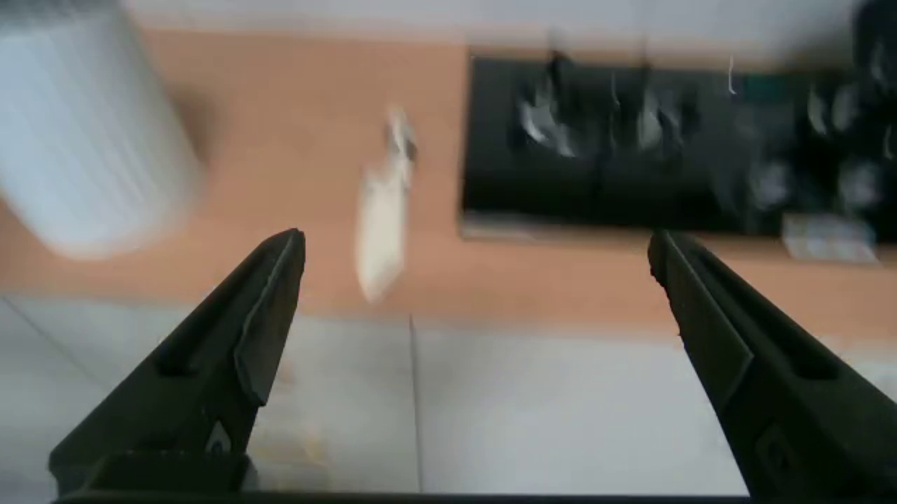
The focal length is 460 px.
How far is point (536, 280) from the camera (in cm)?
40.3
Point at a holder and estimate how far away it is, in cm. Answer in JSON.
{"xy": [91, 126], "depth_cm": 34.6}
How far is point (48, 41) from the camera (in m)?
0.31
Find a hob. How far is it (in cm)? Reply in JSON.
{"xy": [659, 140], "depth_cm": 53.9}
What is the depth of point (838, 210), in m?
0.47
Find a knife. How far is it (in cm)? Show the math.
Position in the image: (381, 210)
Edge pixels: (358, 202), (408, 207)
Apparent size = √((408 - 358)² + (207 - 202)²) = 50 px
True size ≈ 5.1 cm
Distance = focal length · true size / apparent size = 460 · 5.1 / 50 = 46.9 cm
